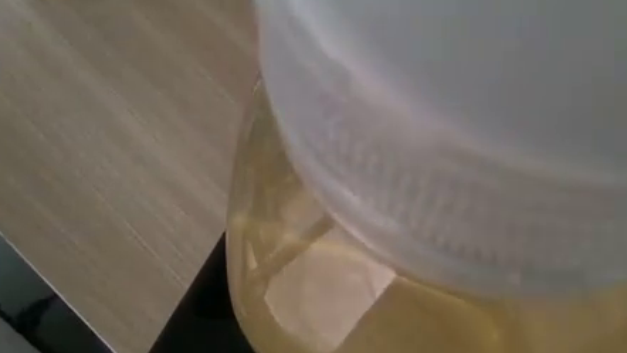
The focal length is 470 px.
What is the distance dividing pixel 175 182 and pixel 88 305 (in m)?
0.111

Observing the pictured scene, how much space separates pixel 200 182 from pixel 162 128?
0.195ft

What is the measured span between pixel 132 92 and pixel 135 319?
0.195m

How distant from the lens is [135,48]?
0.443 m

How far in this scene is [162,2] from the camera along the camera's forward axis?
47.6cm

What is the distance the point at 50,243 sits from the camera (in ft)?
1.147

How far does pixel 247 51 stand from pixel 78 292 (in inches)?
10.31

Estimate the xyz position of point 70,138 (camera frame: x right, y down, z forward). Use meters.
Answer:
(-0.190, -0.030, 0.391)

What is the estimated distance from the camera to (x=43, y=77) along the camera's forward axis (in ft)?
1.350

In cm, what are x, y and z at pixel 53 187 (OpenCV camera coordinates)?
(-19.3, 0.9, 36.9)

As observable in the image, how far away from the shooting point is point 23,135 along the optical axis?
385 mm

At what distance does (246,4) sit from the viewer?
498 mm

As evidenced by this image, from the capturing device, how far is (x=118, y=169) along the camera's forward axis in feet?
1.269

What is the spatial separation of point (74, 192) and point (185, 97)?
122mm

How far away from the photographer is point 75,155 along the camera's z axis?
1.264ft

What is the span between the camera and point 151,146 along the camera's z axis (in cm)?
40.2

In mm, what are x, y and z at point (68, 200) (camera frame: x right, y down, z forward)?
(-181, 19, 367)

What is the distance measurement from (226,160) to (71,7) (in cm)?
20.2
